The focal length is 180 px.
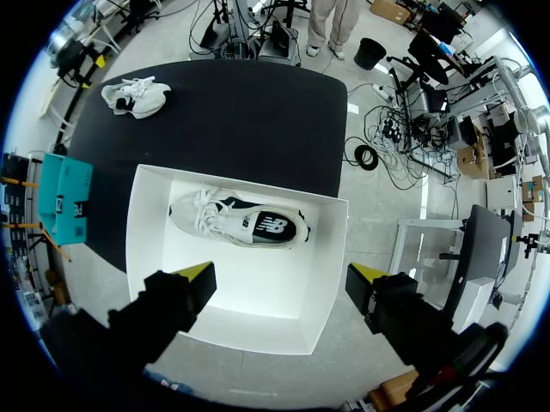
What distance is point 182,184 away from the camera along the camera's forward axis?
38.7cm

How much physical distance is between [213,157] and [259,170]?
0.384 ft

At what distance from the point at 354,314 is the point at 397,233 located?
0.73 metres

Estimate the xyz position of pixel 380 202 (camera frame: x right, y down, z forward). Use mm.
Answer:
(763, 0, 1215)

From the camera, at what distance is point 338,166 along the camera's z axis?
0.42m

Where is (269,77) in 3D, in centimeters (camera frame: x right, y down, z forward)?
(-2.7, -35.0, 42.2)

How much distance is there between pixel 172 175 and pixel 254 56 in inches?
47.42

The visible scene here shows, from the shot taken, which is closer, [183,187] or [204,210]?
[204,210]

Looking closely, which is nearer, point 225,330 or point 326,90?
point 225,330

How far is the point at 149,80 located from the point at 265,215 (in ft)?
1.64

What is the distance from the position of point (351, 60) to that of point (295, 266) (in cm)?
192.4

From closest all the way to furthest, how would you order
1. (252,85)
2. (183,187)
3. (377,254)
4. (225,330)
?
1. (225,330)
2. (183,187)
3. (252,85)
4. (377,254)

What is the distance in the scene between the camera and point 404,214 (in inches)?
48.36

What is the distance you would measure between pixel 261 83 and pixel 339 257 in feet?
1.52

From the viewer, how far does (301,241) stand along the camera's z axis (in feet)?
1.01

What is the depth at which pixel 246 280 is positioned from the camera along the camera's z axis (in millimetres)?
386

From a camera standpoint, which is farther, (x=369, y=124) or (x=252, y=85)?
(x=369, y=124)

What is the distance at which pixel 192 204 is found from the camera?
12.96 inches

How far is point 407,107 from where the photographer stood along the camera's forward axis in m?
1.18

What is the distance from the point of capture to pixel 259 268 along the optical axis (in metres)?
0.39

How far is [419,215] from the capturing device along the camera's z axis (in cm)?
124.1

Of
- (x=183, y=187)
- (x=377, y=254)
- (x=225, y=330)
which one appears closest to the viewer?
(x=225, y=330)

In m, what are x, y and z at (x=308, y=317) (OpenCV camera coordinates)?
(0.065, 0.251, 0.334)
